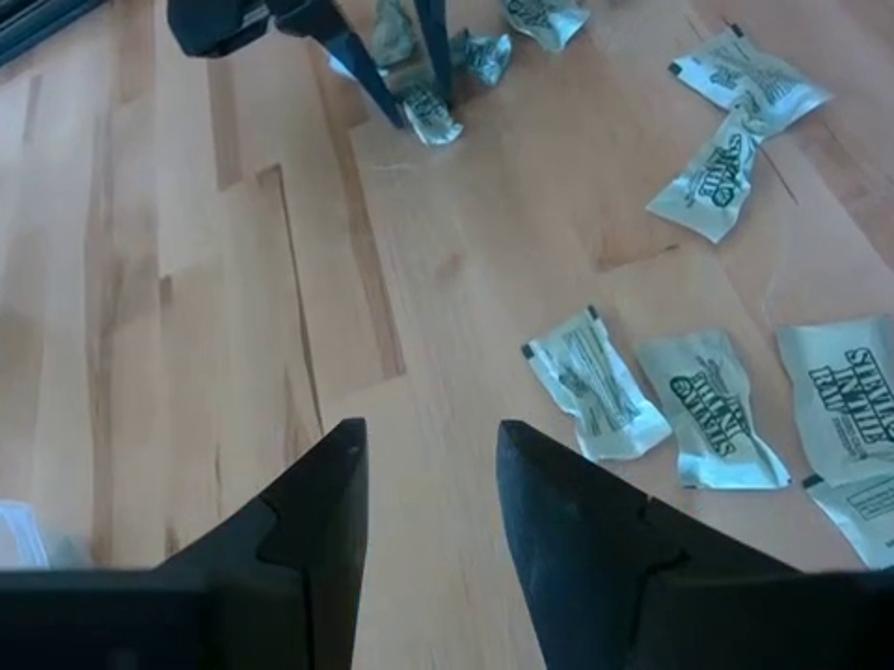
What's the distance to the white sachet at (574, 361) from the camera position?
roughly 0.234m
is the white sachet at (574, 361) on the gripper's right side
True or false?
true
